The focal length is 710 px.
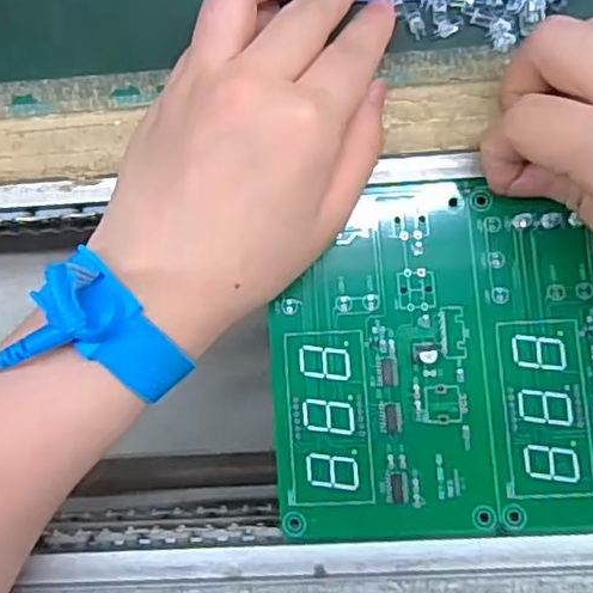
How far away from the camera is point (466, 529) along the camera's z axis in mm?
271

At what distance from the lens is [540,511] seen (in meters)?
0.272

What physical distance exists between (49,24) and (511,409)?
0.228m

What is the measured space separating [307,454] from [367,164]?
0.108m

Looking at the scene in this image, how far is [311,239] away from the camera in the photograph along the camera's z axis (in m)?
0.237

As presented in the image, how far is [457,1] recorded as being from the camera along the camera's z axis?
0.863 feet

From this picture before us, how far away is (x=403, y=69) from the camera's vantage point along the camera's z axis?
10.33 inches

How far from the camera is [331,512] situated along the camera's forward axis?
0.270 meters

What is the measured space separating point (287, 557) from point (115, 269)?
121mm

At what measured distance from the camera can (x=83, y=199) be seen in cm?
26.8

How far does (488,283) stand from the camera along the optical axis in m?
0.273

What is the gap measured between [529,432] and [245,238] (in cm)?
12.9

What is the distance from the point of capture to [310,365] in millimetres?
271

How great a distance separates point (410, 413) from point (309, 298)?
0.055m

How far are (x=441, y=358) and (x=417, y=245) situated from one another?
4.2 centimetres

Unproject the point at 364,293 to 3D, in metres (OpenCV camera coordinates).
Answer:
(0.024, -0.003, 0.272)

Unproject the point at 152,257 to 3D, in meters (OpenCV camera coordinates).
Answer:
(-0.046, -0.013, 0.221)

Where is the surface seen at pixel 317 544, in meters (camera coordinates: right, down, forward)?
(0.006, 0.086, 0.269)
